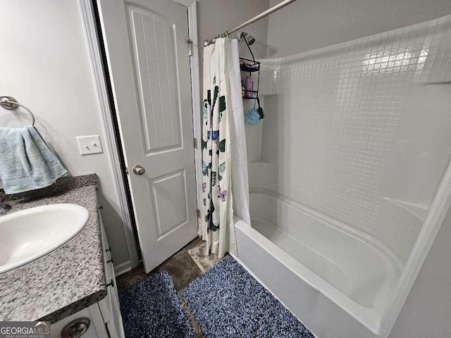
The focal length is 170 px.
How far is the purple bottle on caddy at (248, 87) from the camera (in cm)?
157.7
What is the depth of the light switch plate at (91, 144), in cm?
104.2
